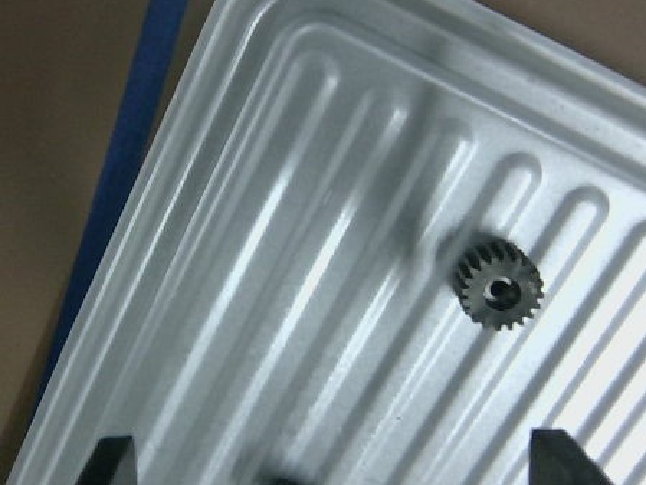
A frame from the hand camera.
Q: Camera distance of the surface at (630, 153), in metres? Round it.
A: 0.18 m
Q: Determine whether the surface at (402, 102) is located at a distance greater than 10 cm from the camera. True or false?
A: true
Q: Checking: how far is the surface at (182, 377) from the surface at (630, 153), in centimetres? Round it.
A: 14 cm
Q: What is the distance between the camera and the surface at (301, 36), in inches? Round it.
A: 7 in
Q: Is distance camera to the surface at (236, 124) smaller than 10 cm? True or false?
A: false
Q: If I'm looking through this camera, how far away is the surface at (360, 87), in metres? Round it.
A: 0.17 m
